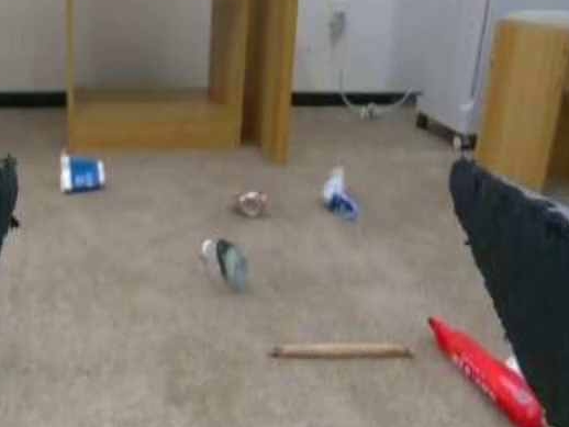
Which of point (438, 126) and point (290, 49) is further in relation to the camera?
point (438, 126)

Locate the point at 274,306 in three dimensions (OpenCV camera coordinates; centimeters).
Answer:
(-2.6, 13.5, 104.5)

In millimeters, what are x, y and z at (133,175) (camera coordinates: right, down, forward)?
(-445, -85, 1495)

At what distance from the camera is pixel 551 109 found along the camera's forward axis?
1.66 metres

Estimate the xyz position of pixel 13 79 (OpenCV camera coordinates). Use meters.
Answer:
(-1.041, -0.387, 1.869)

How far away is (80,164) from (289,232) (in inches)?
22.47

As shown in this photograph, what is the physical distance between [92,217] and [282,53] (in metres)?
0.72

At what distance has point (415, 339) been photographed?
102.7 cm

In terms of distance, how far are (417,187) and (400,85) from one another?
3.114 feet

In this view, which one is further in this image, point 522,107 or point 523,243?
point 522,107

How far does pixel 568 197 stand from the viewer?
180.6 cm

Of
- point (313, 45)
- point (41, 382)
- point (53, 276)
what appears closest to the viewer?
point (41, 382)

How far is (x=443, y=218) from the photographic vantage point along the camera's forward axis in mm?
1524

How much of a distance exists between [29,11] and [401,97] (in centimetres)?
168.0

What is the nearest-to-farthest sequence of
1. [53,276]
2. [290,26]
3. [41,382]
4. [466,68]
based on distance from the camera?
[41,382] → [53,276] → [290,26] → [466,68]

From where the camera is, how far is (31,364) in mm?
799

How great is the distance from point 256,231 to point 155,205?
0.27 m

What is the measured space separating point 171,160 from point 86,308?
2.390 feet

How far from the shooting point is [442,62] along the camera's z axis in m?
2.16

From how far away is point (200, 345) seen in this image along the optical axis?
91.3cm

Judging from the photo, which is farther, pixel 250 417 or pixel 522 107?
pixel 522 107

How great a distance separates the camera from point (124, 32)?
6.521ft

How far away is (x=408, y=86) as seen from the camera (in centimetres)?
258.7
